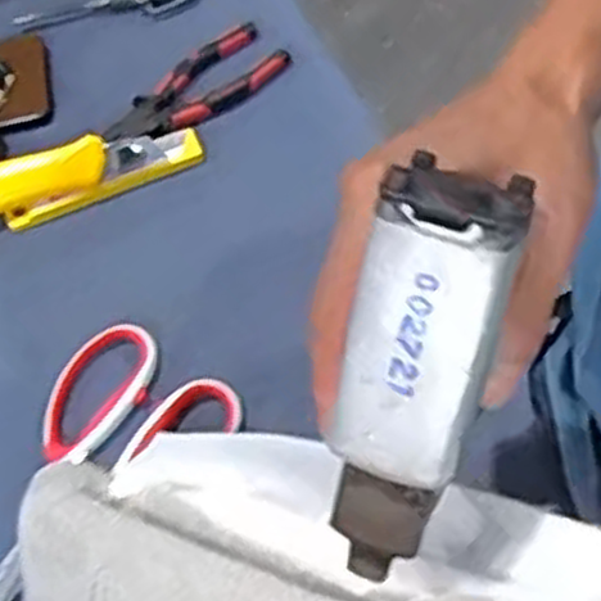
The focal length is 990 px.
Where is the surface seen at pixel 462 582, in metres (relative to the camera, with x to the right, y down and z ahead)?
(0.056, 0.097, 0.354)

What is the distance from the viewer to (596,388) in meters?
0.393

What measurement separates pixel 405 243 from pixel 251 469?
148 mm

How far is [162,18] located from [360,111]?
0.539ft

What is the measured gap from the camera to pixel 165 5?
0.721 metres

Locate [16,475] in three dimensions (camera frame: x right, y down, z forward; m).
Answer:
(-0.160, 0.098, 0.566)

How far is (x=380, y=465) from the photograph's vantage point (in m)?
0.302

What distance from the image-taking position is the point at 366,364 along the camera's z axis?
0.295 m

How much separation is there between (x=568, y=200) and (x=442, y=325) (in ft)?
0.223

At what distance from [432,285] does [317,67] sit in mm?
445

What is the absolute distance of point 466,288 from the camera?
11.02 inches

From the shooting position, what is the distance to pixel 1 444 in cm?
57.6

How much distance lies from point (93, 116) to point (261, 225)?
0.467 feet

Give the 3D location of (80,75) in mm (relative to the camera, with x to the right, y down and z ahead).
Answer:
(-156, -160, 689)

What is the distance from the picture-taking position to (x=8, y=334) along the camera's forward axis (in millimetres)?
616

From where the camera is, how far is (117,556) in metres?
0.377

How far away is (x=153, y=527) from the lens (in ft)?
1.233

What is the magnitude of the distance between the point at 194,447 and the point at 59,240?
0.935 ft
